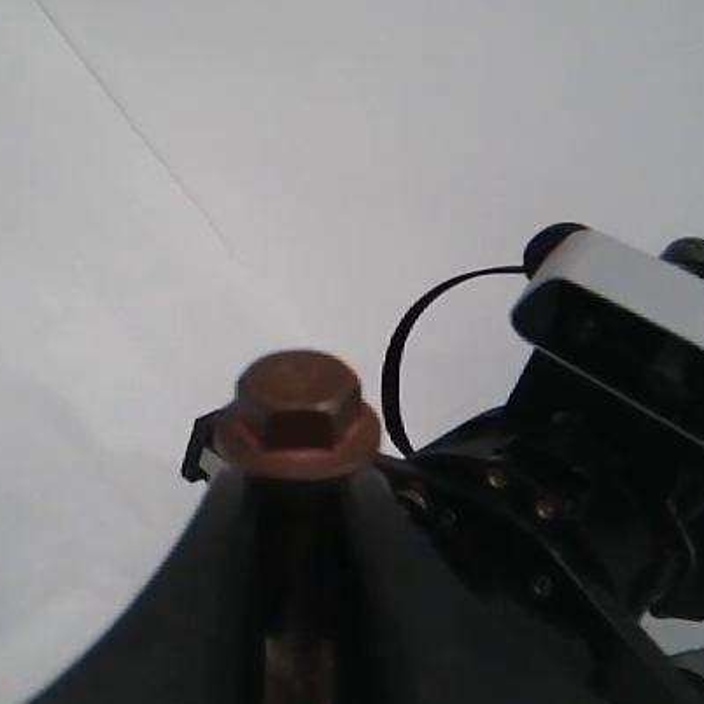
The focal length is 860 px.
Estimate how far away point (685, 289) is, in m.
0.20
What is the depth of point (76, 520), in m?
0.42
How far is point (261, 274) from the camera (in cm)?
79.2
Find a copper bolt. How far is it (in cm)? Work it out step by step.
Pixel: (300, 422)
Endpoints: (221, 415), (375, 415)
Apparent span = 375 − 221 = 154 px
True span ≈ 1.8 cm
Distance from the camera = focal length × true span ÷ apparent span = 860 × 1.8 ÷ 154 = 10.1 cm
